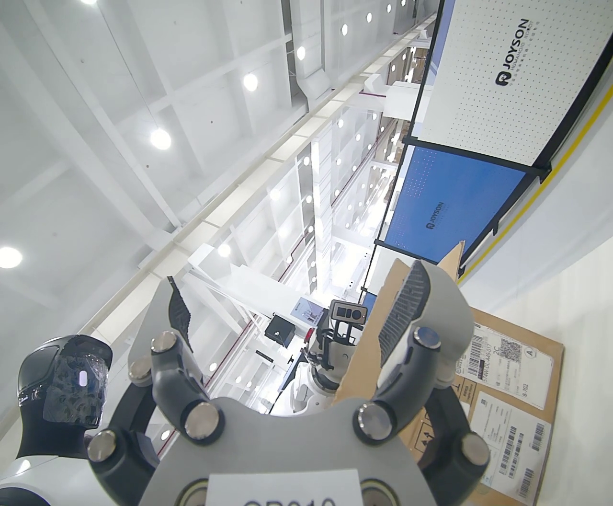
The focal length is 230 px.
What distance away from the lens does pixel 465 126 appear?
1719 millimetres

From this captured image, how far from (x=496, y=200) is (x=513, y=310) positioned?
1109mm

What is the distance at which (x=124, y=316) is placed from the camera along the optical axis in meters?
3.87

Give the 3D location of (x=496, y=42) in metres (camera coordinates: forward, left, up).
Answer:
(1.260, -1.349, 1.447)

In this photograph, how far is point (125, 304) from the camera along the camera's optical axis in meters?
3.96

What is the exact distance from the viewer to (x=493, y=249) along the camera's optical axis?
6.877ft

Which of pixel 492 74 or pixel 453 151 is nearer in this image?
pixel 492 74

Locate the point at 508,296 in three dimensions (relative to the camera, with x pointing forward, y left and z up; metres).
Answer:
(1.585, -1.583, -0.245)

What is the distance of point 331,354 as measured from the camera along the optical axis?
0.36 m

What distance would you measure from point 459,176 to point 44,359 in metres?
2.77

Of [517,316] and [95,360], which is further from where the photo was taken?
[517,316]

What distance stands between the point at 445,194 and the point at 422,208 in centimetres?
28.3

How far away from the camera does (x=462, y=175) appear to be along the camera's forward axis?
2.00 metres

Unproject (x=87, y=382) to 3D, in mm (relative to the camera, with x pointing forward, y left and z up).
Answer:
(512, 452, -264)

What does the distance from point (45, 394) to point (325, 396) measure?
0.55 m

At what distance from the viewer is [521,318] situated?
1356 mm

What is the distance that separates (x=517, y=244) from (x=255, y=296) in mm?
4204

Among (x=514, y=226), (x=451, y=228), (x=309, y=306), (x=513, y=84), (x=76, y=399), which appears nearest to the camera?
(x=76, y=399)

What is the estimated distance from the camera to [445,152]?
1.94 meters

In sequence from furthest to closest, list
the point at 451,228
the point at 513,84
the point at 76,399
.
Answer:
the point at 451,228 > the point at 513,84 > the point at 76,399

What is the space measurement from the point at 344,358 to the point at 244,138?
238.48 inches

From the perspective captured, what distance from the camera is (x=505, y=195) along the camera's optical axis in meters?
1.92
